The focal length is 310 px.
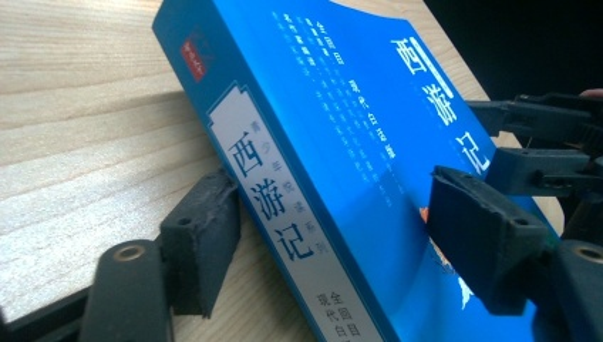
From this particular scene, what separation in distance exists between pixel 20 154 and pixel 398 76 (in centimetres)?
14.3

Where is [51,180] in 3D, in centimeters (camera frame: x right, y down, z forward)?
(-7.2, 0.3, 8.8)

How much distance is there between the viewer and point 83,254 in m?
0.086

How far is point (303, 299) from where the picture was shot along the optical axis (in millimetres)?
81

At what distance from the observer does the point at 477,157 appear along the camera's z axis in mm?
170

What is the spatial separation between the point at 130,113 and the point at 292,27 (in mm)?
66

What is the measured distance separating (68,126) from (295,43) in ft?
0.249

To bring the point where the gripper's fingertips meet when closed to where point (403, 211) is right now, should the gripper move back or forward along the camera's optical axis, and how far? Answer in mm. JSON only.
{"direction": "back", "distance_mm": 26}

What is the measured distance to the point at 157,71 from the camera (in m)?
0.124

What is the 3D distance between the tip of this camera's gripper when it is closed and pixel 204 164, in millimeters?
49

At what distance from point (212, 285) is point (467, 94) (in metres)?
0.384

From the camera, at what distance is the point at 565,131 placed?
0.196m

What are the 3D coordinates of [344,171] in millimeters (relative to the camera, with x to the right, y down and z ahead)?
(11, 0, 77)

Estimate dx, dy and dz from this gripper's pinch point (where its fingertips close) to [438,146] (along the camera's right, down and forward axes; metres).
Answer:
(0.051, -0.019, 0.023)

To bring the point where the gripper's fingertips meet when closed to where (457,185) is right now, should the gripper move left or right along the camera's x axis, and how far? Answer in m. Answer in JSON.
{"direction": "right", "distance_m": 0.031}

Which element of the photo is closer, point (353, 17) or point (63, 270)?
point (63, 270)

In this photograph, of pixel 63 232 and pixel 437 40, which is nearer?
pixel 63 232

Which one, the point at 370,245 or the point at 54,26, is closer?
the point at 370,245

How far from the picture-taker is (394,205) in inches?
3.36

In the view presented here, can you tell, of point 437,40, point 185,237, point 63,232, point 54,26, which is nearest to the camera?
point 185,237

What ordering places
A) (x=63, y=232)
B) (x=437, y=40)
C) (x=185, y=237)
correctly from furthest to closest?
(x=437, y=40) → (x=63, y=232) → (x=185, y=237)

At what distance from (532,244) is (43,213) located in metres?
0.120

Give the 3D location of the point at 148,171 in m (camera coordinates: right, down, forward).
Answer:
(-0.053, 0.000, 0.106)

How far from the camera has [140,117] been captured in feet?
0.368

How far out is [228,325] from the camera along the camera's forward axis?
100 mm

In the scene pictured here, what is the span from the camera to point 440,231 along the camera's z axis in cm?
8.6
